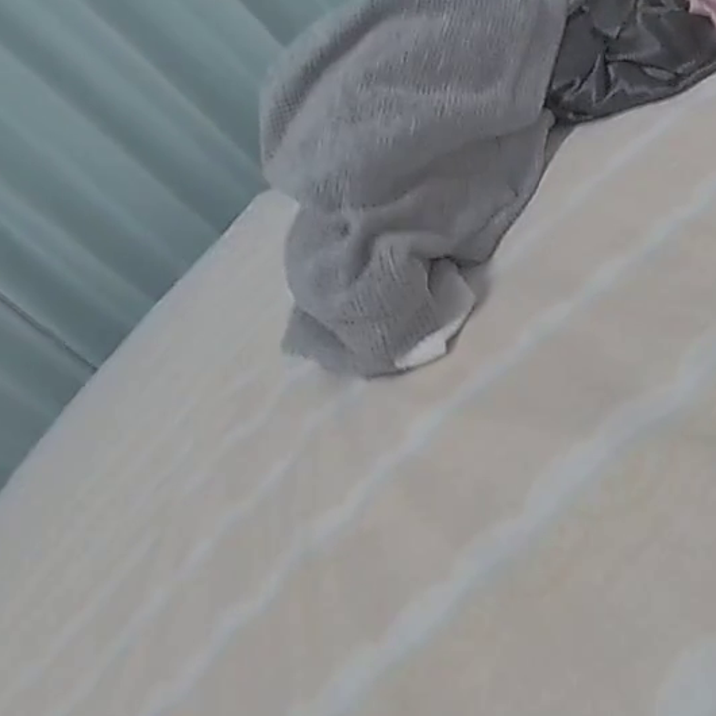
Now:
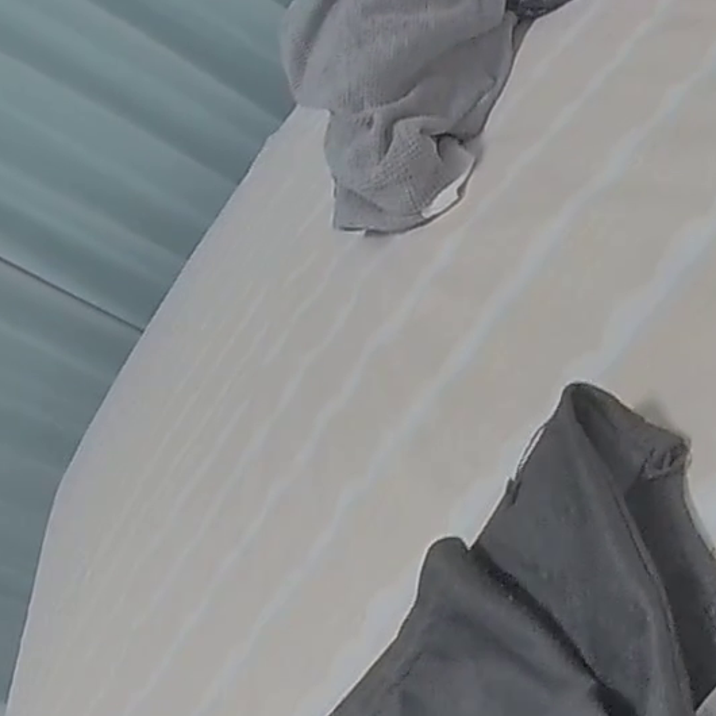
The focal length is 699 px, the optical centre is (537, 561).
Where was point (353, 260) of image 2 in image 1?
[301, 395]
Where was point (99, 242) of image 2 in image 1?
[63, 268]
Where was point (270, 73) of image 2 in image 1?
[253, 125]
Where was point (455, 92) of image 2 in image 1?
[464, 204]
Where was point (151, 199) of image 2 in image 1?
[125, 229]
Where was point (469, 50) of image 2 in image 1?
[489, 152]
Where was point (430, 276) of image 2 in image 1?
[392, 464]
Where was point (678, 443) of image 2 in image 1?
out of view
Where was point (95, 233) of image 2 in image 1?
[60, 257]
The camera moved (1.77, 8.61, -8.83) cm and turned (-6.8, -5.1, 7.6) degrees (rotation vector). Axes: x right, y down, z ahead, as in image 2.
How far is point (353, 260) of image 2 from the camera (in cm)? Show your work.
In image 1: (301, 395)
Lens distortion: too large to triangulate
Depth ≈ 44.1 cm
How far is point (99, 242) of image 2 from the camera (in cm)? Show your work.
In image 1: (63, 268)
Lens distortion: too large to triangulate
Depth ≈ 133.3 cm
